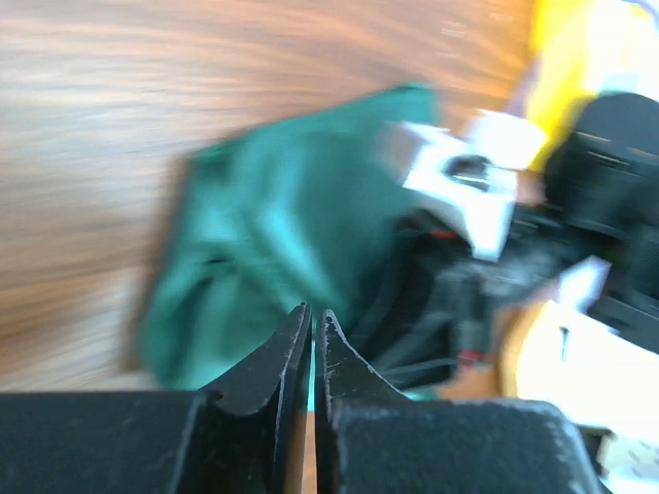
(1) How far is the surface at (258, 227) to the napkin at pixel (279, 226) (mm)?
Solution: Approx. 14 millimeters
(2) How far is the surface at (59, 274) to the surface at (284, 280) (mm)?
Solution: Approx. 114 millimeters
(3) How far is the surface at (600, 287) to the surface at (511, 101) (mm)?
Solution: Approx. 274 millimeters
(4) How far is the surface at (63, 83) to the surface at (452, 89) (mm)?
Solution: Approx. 292 millimeters
